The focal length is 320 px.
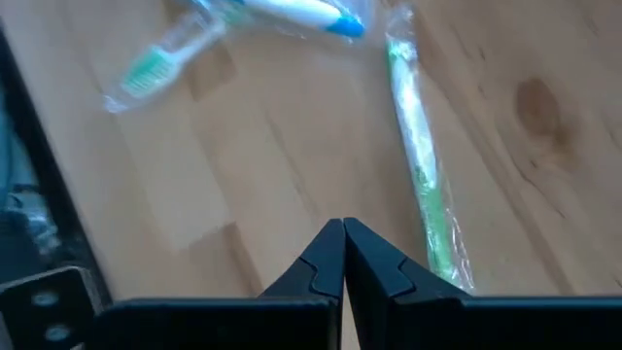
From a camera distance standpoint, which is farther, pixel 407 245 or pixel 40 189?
pixel 40 189

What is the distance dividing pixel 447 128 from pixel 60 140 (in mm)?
230

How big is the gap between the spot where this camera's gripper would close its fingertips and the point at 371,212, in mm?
49

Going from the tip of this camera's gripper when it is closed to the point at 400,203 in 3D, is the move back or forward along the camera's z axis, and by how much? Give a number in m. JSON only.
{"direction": "forward", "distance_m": 0.043}

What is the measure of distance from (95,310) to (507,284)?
215 mm

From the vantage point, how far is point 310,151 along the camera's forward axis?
0.16 m

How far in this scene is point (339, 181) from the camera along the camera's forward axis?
0.16 m

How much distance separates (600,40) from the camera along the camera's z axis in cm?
13.4

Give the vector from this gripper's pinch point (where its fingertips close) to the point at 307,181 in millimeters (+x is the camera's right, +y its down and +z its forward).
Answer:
(-15, -15, 54)

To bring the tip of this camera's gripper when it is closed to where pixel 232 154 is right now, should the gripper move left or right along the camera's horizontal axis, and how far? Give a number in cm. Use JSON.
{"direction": "left", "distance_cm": 5.7}

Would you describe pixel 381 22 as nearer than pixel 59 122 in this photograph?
Yes

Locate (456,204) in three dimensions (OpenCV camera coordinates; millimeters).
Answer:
(65, 14, 147)

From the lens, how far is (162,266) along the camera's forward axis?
0.597 ft

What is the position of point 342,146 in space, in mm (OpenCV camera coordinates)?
(13, -14, 159)

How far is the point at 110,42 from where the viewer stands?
190 mm

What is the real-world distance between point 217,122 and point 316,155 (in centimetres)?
5.9

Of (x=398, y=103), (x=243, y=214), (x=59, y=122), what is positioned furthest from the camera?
(x=59, y=122)

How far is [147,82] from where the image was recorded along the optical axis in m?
0.18

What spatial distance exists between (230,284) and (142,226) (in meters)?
0.07

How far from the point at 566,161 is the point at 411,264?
113mm

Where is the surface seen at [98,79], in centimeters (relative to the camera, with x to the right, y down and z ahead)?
(-13.4, -5.9, 19.2)

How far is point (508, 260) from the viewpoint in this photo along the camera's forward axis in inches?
5.59

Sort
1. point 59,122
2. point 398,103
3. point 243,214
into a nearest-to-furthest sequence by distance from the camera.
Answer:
point 398,103
point 243,214
point 59,122

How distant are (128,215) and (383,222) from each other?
149 millimetres

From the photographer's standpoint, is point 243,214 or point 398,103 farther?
point 243,214

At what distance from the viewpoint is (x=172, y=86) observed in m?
0.18

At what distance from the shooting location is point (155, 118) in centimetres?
18.3
